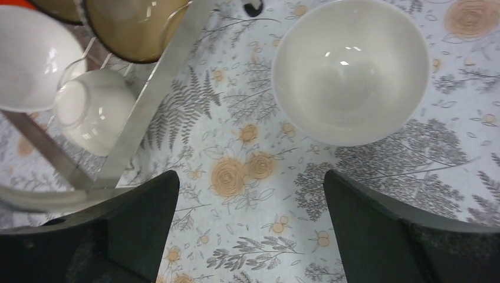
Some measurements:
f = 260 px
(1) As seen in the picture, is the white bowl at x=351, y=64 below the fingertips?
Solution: No.
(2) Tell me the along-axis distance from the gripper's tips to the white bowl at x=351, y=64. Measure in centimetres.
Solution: 14.5 centimeters.
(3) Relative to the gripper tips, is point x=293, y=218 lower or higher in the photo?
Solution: Lower.
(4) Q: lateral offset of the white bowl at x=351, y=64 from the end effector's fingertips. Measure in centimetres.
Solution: 10.1 centimeters right.
